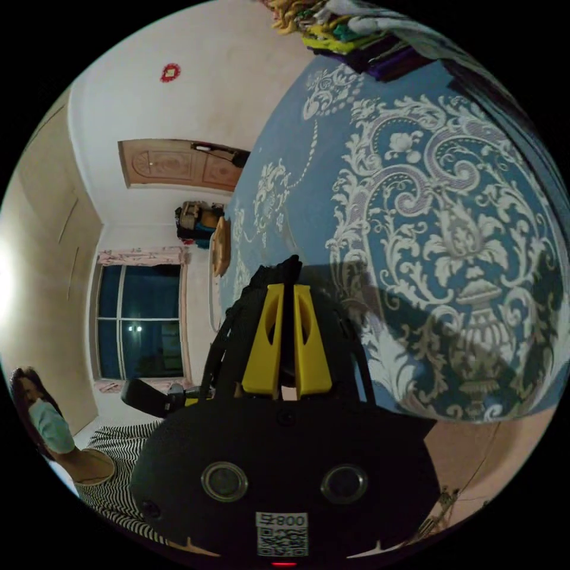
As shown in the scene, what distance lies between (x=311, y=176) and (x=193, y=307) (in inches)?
207.21

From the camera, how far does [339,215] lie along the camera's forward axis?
42.0 cm

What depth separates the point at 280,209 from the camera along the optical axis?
72.4 centimetres

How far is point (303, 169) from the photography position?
1.821 feet

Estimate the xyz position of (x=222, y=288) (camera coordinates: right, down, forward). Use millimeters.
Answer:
(-793, -27, 2069)

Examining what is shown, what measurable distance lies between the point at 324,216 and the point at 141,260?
606.9cm

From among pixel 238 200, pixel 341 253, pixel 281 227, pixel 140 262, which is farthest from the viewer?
pixel 140 262

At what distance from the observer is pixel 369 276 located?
34.2 centimetres

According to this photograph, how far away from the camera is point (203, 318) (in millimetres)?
4849

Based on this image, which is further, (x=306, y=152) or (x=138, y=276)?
(x=138, y=276)

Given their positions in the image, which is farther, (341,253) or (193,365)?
(193,365)

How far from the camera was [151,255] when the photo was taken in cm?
430.4

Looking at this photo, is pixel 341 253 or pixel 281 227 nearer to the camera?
pixel 341 253

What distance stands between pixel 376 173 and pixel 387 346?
394 millimetres

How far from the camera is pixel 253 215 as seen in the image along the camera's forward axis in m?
1.079

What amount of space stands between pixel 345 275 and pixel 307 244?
203 mm

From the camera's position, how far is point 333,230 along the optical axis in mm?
440

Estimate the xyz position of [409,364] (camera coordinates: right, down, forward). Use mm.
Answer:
(235, 138, 242)

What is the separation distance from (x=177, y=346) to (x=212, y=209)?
445.5 centimetres

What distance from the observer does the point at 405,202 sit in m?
0.256

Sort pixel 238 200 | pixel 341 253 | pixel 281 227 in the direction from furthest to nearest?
pixel 238 200
pixel 281 227
pixel 341 253

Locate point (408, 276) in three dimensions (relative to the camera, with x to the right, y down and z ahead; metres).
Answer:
(0.233, -0.026, 0.261)

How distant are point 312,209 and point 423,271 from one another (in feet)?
1.324
